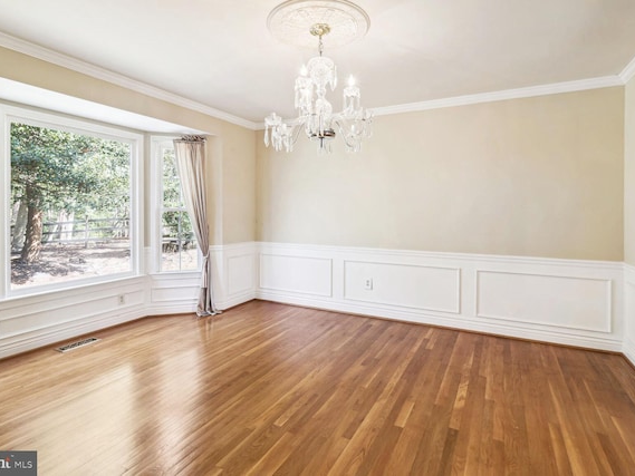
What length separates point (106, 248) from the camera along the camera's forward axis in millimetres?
4341

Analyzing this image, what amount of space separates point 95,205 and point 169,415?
2909 millimetres

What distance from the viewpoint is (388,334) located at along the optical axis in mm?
4126

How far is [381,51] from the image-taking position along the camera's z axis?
9.85 feet

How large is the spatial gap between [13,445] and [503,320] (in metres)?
4.46

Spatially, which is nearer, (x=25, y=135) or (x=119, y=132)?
(x=25, y=135)

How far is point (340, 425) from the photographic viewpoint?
234 cm

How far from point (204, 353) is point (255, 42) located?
2.90 meters

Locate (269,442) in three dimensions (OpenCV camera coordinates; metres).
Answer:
(-0.29, 1.26, 2.16)

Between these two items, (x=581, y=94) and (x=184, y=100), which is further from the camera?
(x=184, y=100)

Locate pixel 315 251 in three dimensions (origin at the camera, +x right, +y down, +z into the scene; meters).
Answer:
(-0.03, 0.20, 5.26)

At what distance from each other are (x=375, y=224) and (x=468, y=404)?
8.60ft

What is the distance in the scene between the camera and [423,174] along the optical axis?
175 inches

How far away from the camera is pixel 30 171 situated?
3604 mm

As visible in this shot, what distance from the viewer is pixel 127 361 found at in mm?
3304

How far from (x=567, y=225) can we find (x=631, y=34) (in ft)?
5.93

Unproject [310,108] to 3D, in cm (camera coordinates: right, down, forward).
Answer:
(-5, -95, 257)

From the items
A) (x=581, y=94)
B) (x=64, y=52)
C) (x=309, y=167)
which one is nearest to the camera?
(x=64, y=52)

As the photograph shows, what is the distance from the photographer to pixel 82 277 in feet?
13.4

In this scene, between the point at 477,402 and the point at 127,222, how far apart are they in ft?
14.4

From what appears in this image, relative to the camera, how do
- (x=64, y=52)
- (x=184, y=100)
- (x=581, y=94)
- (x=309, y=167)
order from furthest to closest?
1. (x=309, y=167)
2. (x=184, y=100)
3. (x=581, y=94)
4. (x=64, y=52)

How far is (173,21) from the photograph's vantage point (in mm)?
2567
